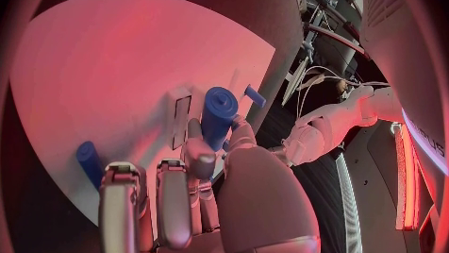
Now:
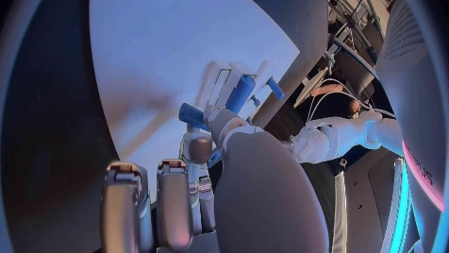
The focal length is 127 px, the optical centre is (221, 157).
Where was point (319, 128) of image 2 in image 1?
[310, 124]
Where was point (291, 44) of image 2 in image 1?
[263, 44]
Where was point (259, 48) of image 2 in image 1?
[225, 59]
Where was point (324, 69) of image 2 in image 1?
[304, 59]
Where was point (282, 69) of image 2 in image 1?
[260, 73]
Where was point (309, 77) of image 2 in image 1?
[292, 72]
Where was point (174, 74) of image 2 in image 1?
[122, 124]
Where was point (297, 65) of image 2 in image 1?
[276, 63]
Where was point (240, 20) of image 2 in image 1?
[187, 34]
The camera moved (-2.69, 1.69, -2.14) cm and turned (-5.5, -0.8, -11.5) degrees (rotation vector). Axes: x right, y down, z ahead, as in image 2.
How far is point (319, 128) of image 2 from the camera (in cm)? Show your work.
In image 1: (310, 124)
Lens distortion: too large to triangulate
Depth ≈ 33.6 cm
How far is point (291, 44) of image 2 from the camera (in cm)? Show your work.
In image 1: (263, 44)
Lens distortion: too large to triangulate
Depth ≈ 19.1 cm
